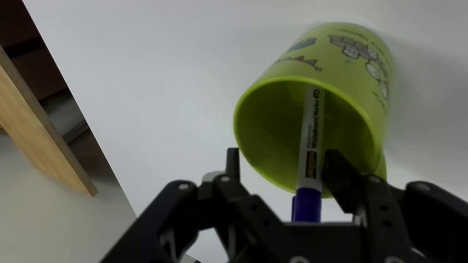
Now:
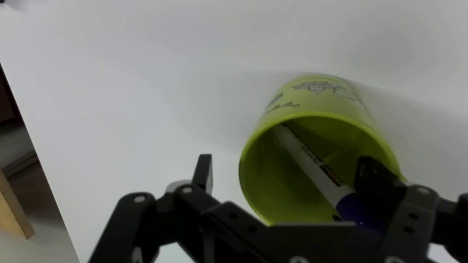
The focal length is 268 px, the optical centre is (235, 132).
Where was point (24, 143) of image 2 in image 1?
[76, 113]
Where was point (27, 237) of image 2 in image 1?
[92, 195]
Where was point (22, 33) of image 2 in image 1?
[59, 11]
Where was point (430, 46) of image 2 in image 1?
out of view
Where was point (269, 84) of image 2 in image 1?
hidden
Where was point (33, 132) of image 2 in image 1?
[83, 107]
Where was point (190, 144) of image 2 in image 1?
[229, 116]
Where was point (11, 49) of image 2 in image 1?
[51, 28]
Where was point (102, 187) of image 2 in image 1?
[149, 156]
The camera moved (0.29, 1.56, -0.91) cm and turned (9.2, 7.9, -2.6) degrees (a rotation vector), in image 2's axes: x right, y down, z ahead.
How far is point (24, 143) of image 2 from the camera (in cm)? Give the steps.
Match in image 1: (76, 113)
Lens distortion: small
With the camera's turn undone = (76, 113) rotated by (-9.2, -7.9, 2.6) degrees = (22, 148)
Disparity in y = 148 - 143 = 5 px, too small to triangulate
Estimated depth: about 143.7 cm
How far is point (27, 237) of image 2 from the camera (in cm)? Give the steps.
Match in image 1: (92, 195)
Lens distortion: small
With the camera's turn undone = (92, 195) rotated by (-9.2, -7.9, 2.6) degrees = (26, 243)
Disparity in y = 243 - 237 = 6 px, too small to triangulate
Estimated depth: about 98.0 cm
